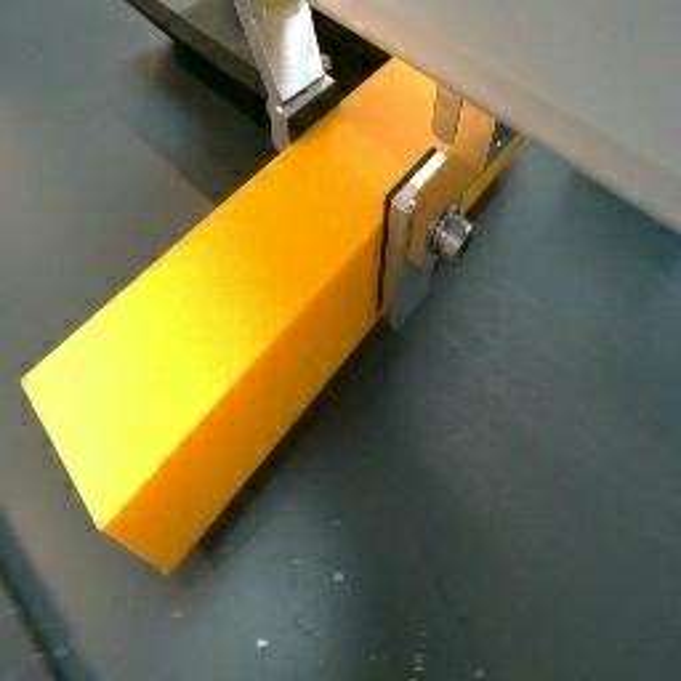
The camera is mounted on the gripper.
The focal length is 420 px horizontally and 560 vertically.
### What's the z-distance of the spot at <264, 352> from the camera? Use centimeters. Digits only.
10.7

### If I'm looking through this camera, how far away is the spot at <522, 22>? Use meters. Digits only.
0.060

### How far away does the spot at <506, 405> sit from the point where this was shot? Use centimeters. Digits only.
14.8

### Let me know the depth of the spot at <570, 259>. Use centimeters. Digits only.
17.5

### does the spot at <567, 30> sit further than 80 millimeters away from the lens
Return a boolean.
False

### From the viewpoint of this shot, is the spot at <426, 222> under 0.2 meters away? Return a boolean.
True

